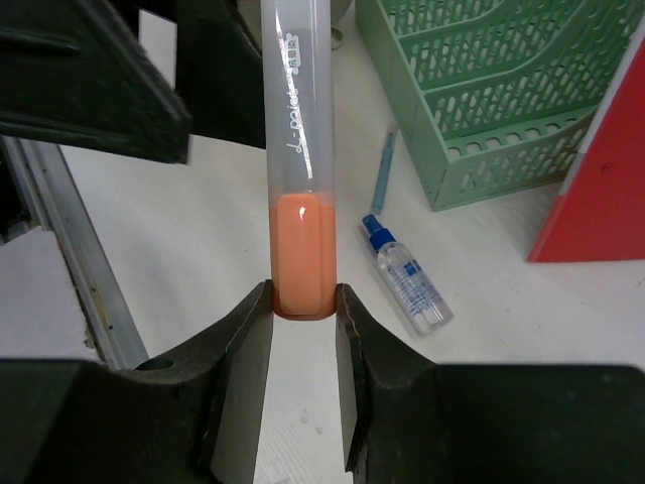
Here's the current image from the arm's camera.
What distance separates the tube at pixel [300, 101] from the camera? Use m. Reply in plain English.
The distance between the lens and the tube at pixel [300, 101] is 0.130 m.
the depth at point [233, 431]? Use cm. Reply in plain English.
Relative to the camera, point [233, 431] sits at a depth of 7.5 cm.
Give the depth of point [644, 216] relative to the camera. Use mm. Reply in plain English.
Measured from the camera, point [644, 216] is 333 mm away.
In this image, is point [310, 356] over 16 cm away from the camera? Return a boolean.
true
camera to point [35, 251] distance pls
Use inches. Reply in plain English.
Point [35, 251] lies at roughly 17.4 in from the camera.
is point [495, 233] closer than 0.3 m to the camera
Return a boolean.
false
